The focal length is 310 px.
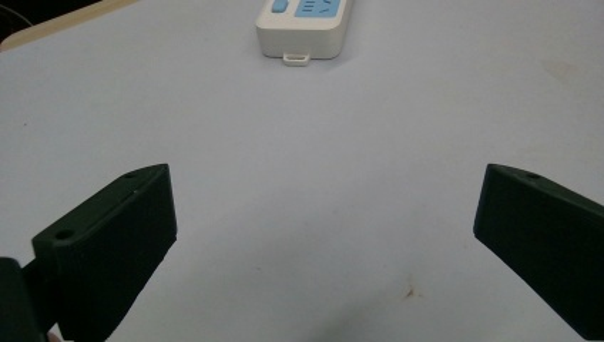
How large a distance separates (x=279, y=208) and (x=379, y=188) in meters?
0.060

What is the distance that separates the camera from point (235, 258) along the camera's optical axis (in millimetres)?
167

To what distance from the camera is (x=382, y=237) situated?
0.165 meters

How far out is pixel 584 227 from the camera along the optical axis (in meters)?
0.064

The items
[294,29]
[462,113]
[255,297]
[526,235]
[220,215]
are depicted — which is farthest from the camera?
[294,29]

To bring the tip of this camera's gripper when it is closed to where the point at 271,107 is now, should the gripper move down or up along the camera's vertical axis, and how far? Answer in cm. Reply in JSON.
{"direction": "up", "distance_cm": 5.4}

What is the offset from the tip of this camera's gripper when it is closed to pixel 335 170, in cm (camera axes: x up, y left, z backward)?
(0.7, -1.1, -8.1)

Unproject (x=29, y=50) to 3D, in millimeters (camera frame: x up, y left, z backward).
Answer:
(125, 284, -320)

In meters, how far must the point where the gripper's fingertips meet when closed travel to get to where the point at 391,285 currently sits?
0.071

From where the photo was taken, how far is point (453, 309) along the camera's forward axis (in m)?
0.141

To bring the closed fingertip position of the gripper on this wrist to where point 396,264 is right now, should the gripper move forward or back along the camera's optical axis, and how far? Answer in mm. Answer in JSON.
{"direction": "forward", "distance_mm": 44}

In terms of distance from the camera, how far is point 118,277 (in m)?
0.068

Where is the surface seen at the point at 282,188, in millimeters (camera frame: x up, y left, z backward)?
(-11, 11, -189)

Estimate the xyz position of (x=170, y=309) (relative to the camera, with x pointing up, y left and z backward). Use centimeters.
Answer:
(-7.0, 6.6, -15.4)

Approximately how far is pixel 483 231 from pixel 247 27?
0.930 feet

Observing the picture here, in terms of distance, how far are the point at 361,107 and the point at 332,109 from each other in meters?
0.020

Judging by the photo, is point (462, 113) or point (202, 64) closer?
point (462, 113)

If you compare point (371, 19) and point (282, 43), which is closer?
point (282, 43)

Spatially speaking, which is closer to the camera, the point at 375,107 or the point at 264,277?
the point at 264,277

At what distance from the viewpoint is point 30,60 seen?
30.9cm

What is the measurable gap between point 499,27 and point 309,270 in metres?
0.258

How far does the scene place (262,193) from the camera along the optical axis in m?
0.189

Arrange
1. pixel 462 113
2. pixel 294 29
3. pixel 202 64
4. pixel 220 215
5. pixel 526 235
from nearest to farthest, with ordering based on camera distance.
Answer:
pixel 526 235 → pixel 220 215 → pixel 462 113 → pixel 294 29 → pixel 202 64

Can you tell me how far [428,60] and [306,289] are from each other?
0.199 meters

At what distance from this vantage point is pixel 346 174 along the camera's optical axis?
191mm

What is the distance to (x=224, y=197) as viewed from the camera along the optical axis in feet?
0.624

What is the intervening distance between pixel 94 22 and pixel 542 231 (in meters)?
0.435
